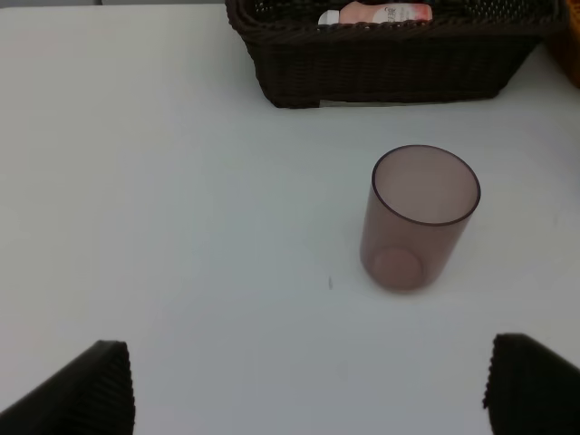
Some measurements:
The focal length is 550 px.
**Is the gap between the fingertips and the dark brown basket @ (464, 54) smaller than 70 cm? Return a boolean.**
True

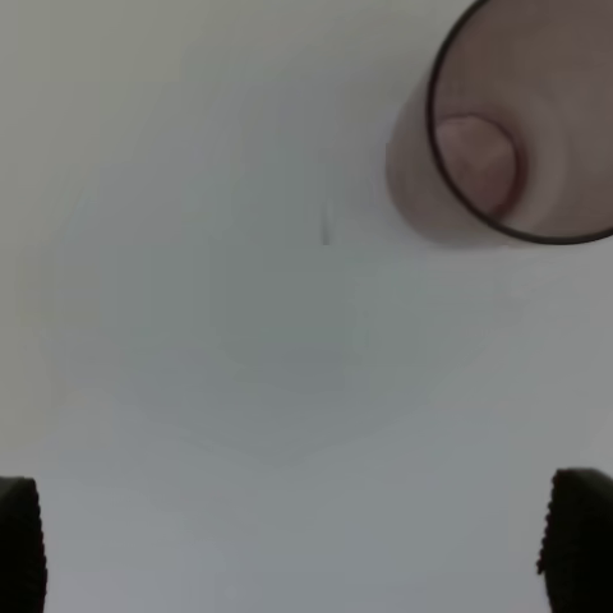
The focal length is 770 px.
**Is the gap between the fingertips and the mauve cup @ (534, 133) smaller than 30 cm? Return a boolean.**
True

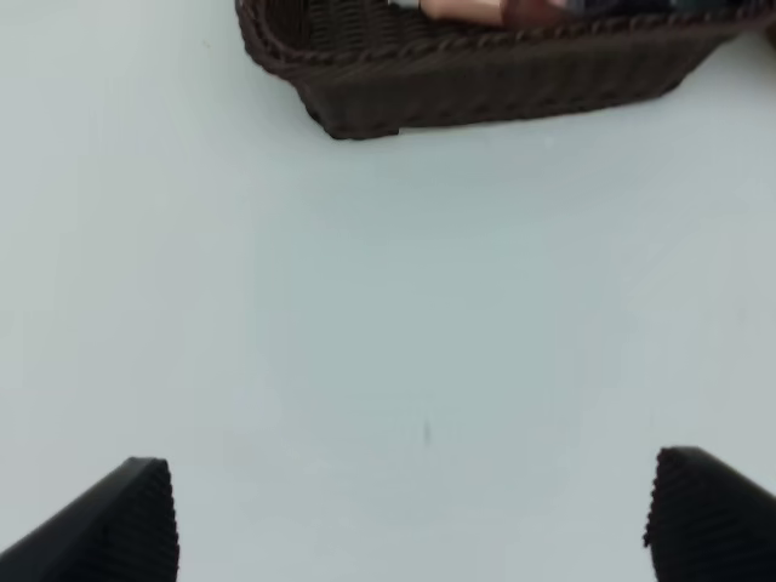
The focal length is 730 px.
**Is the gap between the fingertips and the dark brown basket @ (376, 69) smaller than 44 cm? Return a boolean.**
True

